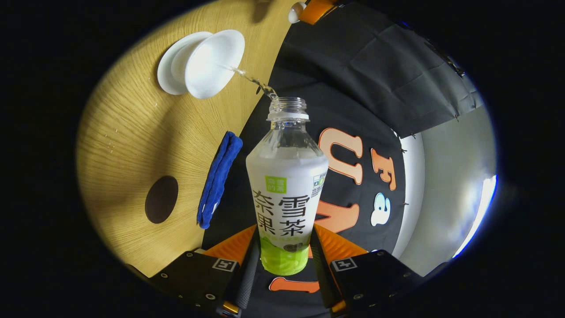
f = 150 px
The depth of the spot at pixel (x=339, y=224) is 58.8 centimetres.
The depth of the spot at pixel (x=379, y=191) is 77.7 centimetres.
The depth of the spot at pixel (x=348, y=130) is 80.2 centimetres.
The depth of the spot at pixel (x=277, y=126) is 9.2 centimetres.
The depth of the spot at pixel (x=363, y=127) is 88.8 centimetres.
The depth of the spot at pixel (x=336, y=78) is 69.1 centimetres.
